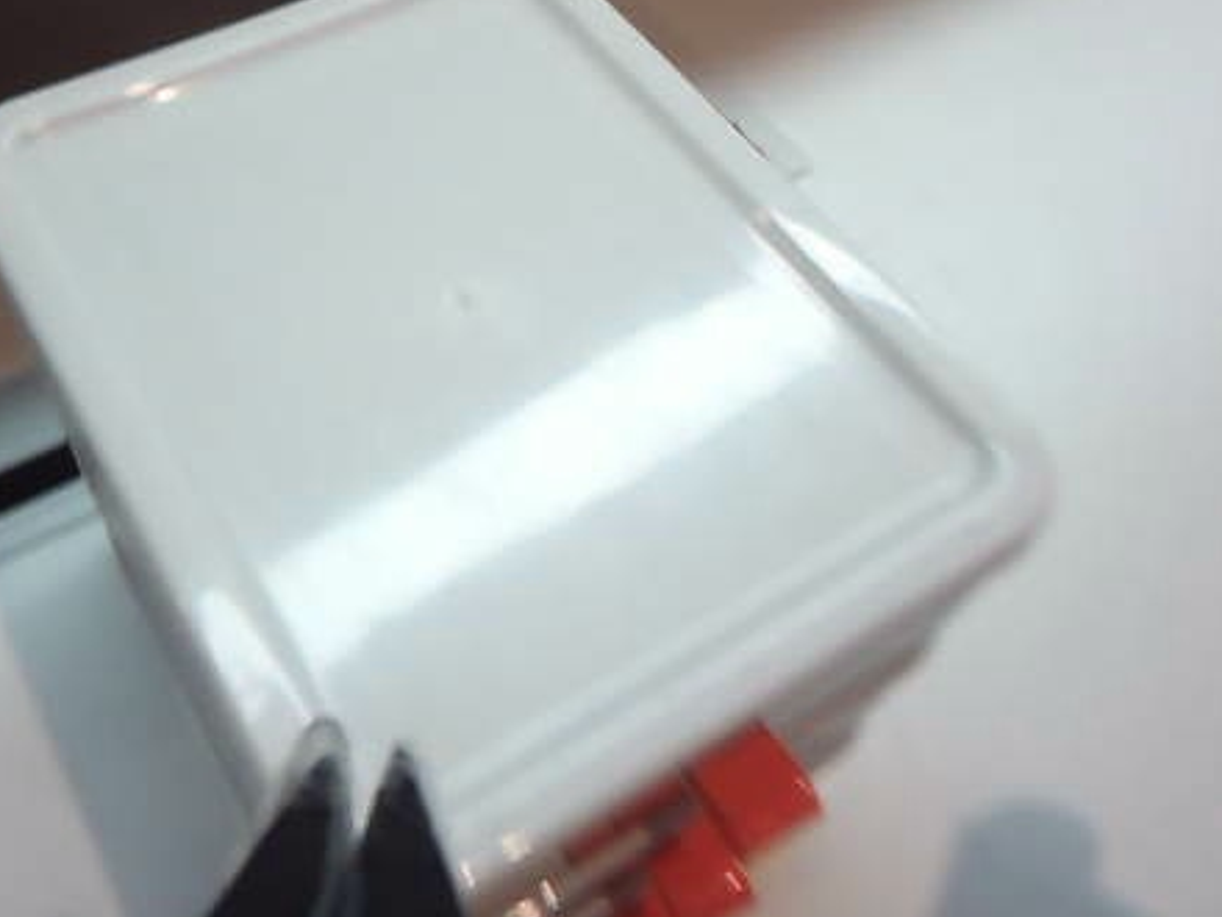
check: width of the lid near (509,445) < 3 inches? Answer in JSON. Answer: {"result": false}
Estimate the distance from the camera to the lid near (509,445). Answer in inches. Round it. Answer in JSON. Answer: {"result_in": 8}
